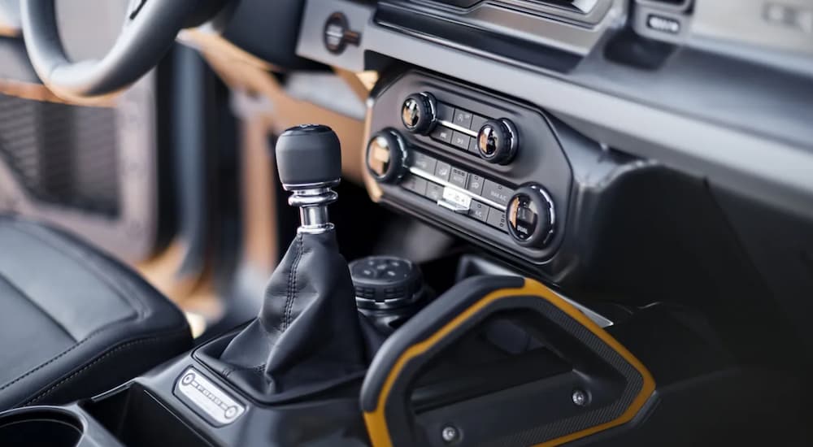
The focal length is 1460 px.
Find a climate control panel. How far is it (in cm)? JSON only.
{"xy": [468, 163], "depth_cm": 121.6}
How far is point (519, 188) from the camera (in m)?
1.158
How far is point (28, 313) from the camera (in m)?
1.421
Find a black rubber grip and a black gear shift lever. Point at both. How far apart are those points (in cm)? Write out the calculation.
Black rubber grip: pixel (309, 155), depth ≈ 108.8 cm
Black gear shift lever: pixel (302, 291), depth ≈ 109.9 cm
Difference across the image ≈ 10.2 cm
Depth difference = 109.9 - 108.8 = 1.1 cm
Total distance = √(difference across the image² + depth difference²) = √(10.2² + 1.1²) = 10.3 cm
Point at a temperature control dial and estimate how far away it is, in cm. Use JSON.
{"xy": [530, 216], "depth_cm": 114.3}
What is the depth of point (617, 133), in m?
1.063
